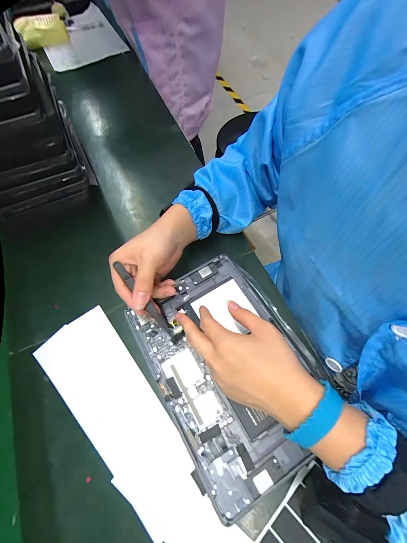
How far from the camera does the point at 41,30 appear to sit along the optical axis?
1.974ft

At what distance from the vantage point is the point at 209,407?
0.277 metres

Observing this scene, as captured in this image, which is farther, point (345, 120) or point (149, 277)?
point (149, 277)

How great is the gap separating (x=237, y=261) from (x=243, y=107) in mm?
1854

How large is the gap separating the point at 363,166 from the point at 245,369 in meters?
0.198

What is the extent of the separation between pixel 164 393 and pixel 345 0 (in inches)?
16.31

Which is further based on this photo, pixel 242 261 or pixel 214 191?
pixel 242 261

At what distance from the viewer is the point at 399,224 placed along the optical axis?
0.541 feet

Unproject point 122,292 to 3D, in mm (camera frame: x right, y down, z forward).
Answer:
(-97, 25, 283)

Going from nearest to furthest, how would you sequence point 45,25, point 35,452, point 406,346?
point 406,346
point 35,452
point 45,25

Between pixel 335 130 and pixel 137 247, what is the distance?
0.230m

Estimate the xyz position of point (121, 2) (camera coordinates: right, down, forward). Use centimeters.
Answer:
(-17.7, -57.7, 51.0)

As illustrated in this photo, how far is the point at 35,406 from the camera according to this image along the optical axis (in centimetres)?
31.1

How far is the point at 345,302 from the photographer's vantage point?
21.8cm

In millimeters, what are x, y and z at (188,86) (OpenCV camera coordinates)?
(-42, -534, 687)

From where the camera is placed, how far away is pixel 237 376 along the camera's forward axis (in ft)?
0.757

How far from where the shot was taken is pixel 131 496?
266 millimetres

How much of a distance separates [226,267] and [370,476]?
25.3 centimetres

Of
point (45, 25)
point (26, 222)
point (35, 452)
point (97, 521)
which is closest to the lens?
point (97, 521)

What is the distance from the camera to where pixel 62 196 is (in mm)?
398

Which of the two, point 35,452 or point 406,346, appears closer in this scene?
point 406,346

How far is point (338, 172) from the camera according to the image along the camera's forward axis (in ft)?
0.672

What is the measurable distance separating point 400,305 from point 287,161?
0.176 metres
